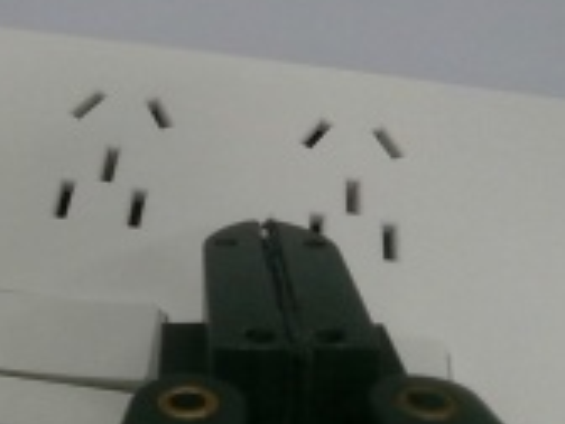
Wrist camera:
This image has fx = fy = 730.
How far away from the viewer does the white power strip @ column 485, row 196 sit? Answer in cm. 14.0 centimeters
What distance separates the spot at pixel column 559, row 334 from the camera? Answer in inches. 4.9 inches
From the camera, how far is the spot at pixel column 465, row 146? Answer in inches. 5.8 inches
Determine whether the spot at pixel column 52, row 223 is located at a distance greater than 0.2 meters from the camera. no
